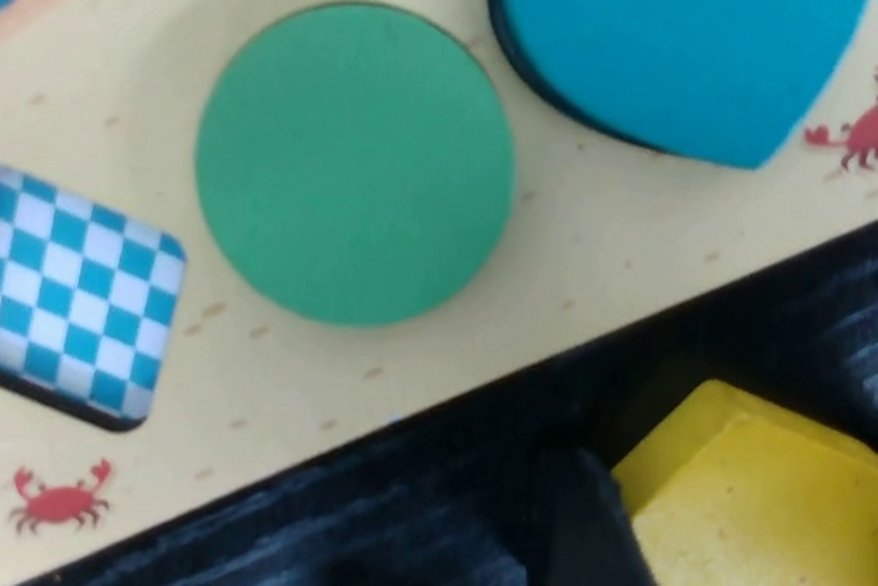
The green disc is approximately 3 cm in width.
The green disc lies at roughly 10 cm from the camera.
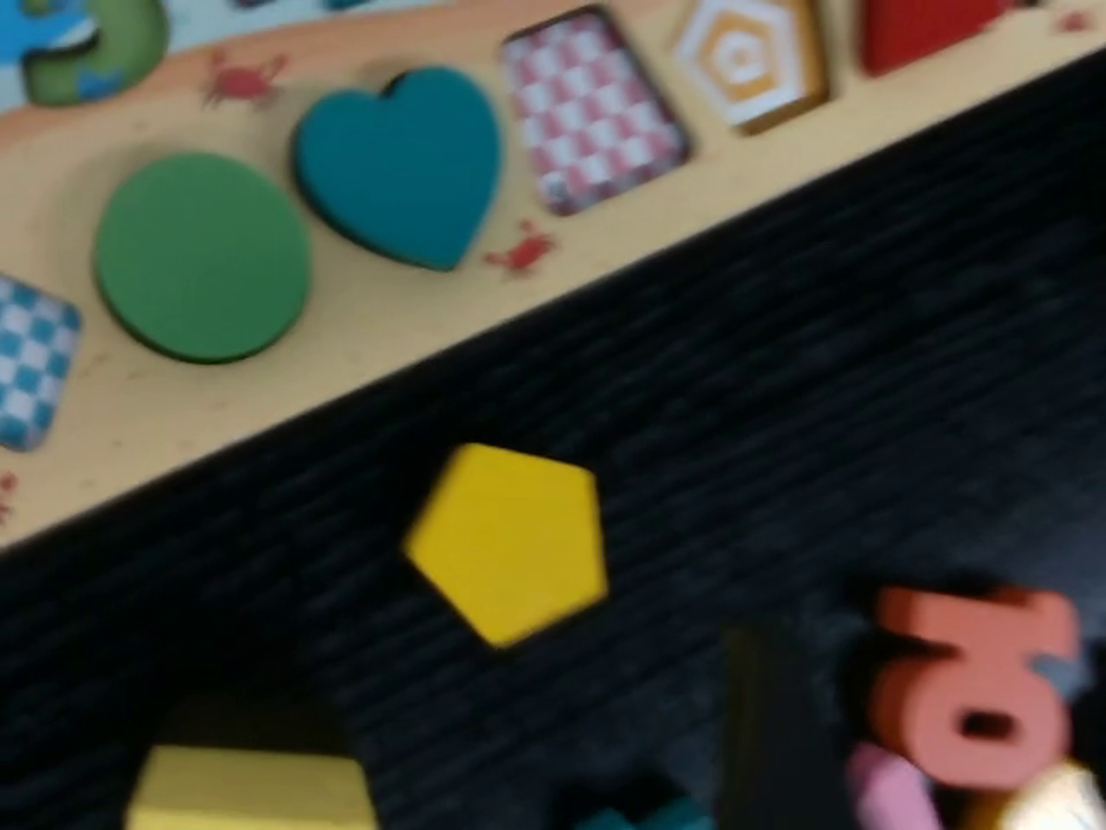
The teal heart is approximately 3 cm in width.
The green circle lies at roughly 17 cm from the camera.
